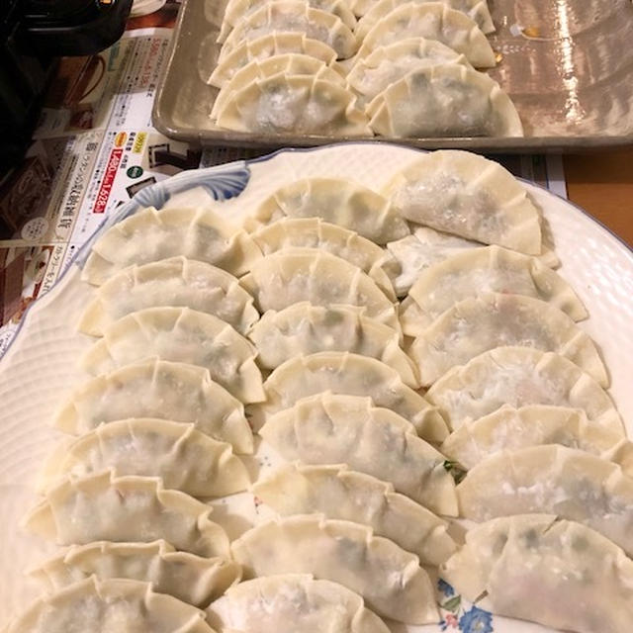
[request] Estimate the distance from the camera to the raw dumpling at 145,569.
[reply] approx. 43.2 cm
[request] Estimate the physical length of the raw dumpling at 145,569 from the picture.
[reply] approx. 8.3 cm
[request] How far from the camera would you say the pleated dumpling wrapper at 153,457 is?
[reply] approx. 45.6 cm
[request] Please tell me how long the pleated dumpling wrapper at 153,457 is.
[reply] approx. 8.0 cm
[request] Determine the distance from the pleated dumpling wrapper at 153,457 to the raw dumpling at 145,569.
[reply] approx. 4.8 cm
